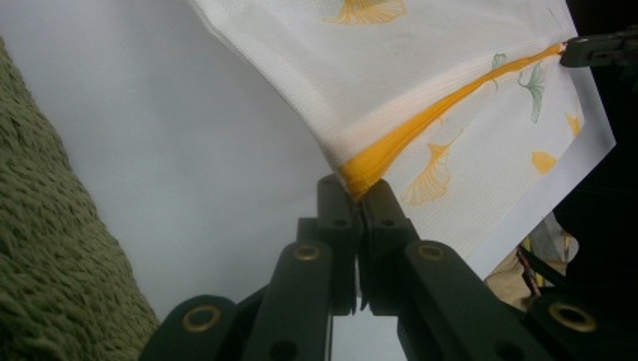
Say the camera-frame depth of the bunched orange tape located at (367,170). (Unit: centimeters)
11.0 centimeters
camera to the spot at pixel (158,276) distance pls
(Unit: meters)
0.157 meters
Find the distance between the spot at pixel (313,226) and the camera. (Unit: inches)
3.4 inches
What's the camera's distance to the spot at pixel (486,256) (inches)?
10.8 inches
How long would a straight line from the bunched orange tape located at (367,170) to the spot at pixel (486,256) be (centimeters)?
21.8 centimeters
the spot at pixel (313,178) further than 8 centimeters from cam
yes
